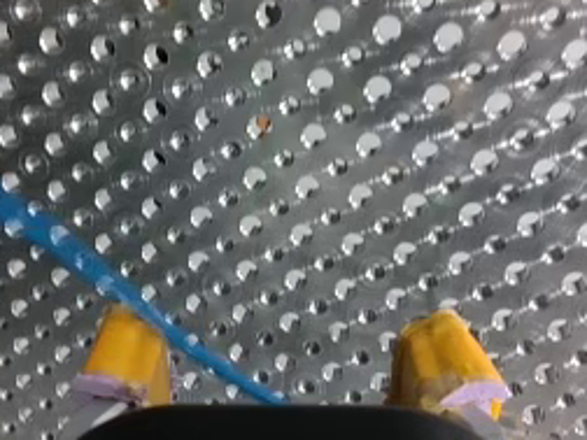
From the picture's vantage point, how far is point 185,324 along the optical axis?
0.294 metres

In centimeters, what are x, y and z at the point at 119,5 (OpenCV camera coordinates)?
(-6.1, -7.5, 24.6)

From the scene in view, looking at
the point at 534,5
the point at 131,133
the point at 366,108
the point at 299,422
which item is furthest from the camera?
the point at 131,133

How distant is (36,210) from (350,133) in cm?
13.5

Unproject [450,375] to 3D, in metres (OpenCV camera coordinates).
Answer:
(0.026, 0.026, 0.117)

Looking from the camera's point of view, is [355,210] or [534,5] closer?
[534,5]

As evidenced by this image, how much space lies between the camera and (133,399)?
118mm

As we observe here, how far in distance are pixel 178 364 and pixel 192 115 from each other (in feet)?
0.366

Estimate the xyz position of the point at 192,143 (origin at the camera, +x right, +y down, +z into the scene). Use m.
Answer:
(-0.038, -0.029, 0.261)

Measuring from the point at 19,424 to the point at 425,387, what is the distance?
27.6 cm

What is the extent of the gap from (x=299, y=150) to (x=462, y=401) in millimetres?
152

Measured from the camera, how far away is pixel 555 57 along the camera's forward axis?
0.227 m

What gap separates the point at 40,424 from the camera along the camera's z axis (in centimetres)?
33.2

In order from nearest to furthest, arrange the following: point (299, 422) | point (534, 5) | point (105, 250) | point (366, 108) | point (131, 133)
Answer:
point (299, 422), point (534, 5), point (366, 108), point (131, 133), point (105, 250)

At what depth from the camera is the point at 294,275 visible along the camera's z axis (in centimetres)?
27.7

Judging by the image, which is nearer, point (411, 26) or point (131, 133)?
point (411, 26)

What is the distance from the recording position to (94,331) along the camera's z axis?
0.305 m

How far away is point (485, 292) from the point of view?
0.867 ft

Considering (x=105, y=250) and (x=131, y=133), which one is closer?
(x=131, y=133)

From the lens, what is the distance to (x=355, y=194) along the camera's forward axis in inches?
10.18

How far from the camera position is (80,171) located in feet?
0.902

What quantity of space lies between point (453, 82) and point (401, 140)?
0.026 metres

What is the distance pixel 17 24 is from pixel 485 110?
17.0cm
